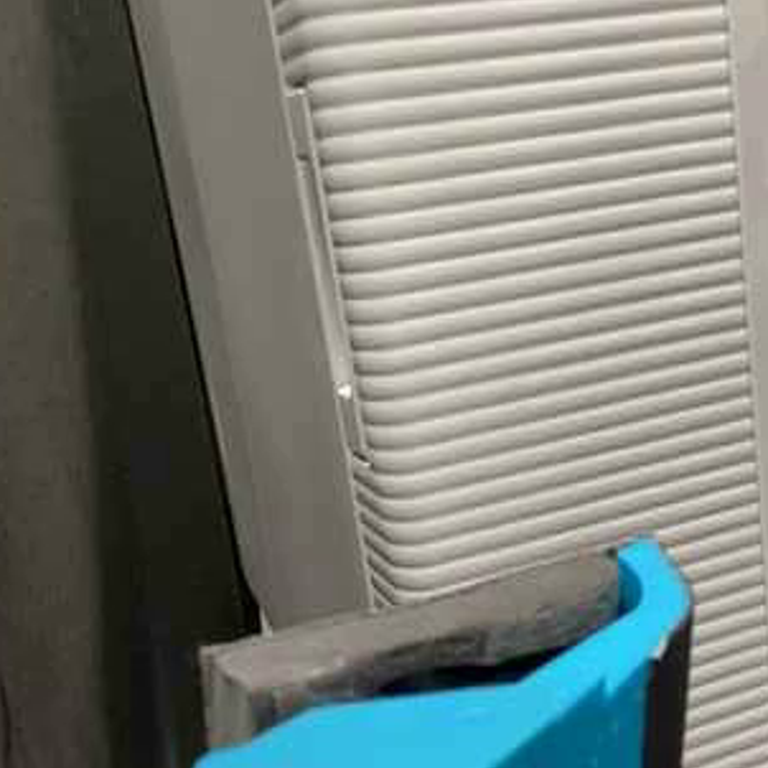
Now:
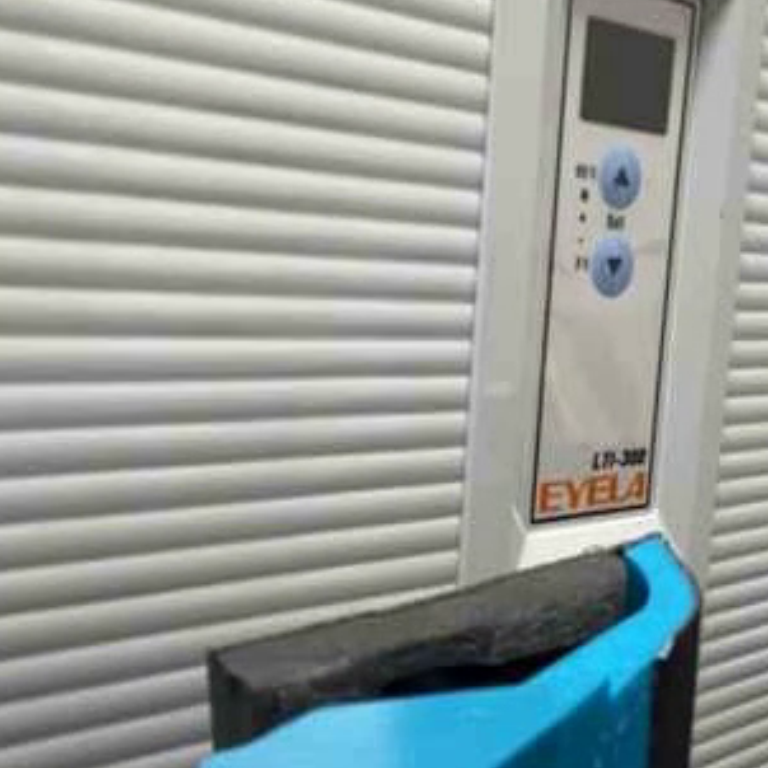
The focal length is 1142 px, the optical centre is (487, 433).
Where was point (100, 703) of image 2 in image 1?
[518, 312]
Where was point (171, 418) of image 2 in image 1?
[534, 134]
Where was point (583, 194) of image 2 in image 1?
out of view
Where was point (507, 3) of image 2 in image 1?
out of view
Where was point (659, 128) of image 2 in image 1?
out of view
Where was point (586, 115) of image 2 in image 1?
out of view
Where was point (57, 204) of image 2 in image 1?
[452, 11]
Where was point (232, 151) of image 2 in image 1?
out of view
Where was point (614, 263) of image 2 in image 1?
out of view
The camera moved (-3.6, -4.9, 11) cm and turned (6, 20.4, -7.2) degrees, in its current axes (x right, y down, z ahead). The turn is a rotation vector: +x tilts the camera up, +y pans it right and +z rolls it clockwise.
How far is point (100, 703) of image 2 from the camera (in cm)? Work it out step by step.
Same point in image 1: (518, 312)
Lens distortion: small
With the camera's turn undone = (518, 312) rotated by (-6, -20.4, 7.2) degrees = (107, 408)
Shift in y = 408 − 703 = -295 px
Pixels from centre = 408 − 433 = -25 px
Depth = (focal length × move down − pixels from centre × move ahead) / shift = (1142 × (-4.9) − (-25) × 11) / (-295) = (-5595.8 − (-275)) / (-295) = -5320.8 / (-295) = 18.0 cm
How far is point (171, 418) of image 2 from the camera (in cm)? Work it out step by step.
Same point in image 1: (534, 134)
Lens distortion: small
With the camera's turn undone = (534, 134) rotated by (-6, -20.4, 7.2) degrees = (151, 232)
Shift in y = 232 − 418 = -186 px
Pixels from centre = 232 − 433 = -201 px
Depth = (focal length × move down − pixels from centre × move ahead) / shift = (1142 × (-4.9) − (-201) × 11) / (-186) = (-5595.8 − (-2211)) / (-186) = -3384.8 / (-186) = 18.2 cm
